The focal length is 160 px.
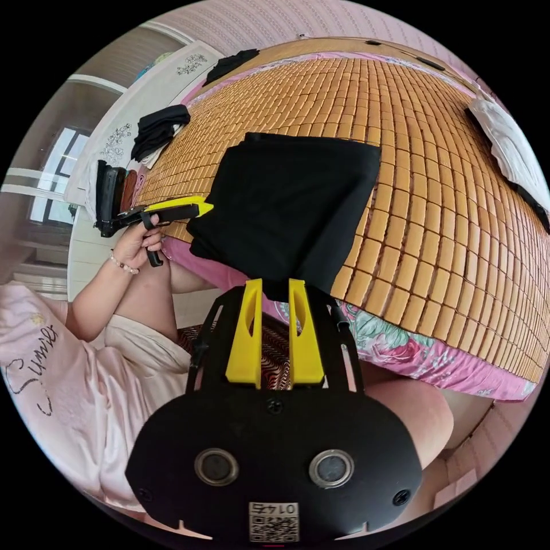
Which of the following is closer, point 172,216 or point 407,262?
point 407,262

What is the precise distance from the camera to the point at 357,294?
6.32 inches

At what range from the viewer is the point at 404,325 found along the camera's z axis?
0.122 meters

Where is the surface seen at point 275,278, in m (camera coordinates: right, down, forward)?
(-0.002, -0.003, 0.183)

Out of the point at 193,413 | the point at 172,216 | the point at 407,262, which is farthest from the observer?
the point at 172,216

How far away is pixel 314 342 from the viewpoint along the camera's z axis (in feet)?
0.237

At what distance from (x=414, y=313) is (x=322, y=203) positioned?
14.5 cm

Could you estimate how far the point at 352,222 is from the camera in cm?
15.1

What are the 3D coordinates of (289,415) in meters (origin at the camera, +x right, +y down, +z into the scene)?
(0.004, 0.043, 0.041)

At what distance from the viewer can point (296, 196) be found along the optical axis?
0.173 m

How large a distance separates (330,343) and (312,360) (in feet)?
0.044

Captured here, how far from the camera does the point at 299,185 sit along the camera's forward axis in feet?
0.554

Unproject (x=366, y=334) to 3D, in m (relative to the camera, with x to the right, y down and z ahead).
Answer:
(0.098, 0.057, 0.155)

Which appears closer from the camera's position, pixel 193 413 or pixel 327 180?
pixel 193 413

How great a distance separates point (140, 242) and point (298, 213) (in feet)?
0.871

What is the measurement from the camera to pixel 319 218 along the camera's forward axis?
16.3 centimetres

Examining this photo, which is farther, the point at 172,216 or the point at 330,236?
the point at 172,216

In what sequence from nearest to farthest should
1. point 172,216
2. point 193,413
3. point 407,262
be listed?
point 193,413
point 407,262
point 172,216

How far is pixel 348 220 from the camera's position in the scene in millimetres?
149

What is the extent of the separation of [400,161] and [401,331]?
0.188 m

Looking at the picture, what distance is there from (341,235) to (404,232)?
0.220ft

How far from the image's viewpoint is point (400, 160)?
12.0 cm

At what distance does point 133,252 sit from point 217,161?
249 millimetres
